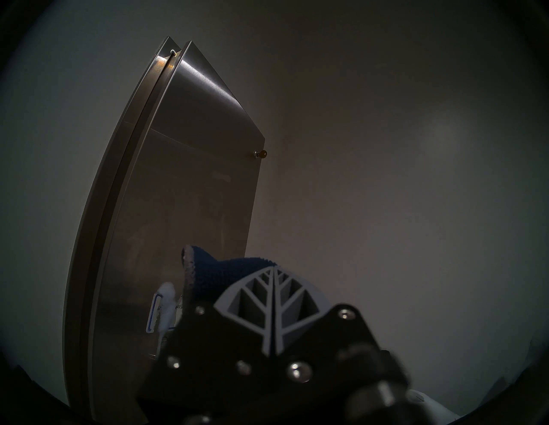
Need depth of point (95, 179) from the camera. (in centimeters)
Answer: 24.0 cm from the camera.
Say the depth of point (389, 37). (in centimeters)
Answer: It's roughly 70.3 cm from the lens.
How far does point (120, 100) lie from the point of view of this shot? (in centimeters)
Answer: Approximately 26.2 cm.
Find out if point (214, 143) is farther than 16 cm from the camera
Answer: yes
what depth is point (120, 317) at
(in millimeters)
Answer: I'd say 225 mm.
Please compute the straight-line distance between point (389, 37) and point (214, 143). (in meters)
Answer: Best guess: 0.900 m.
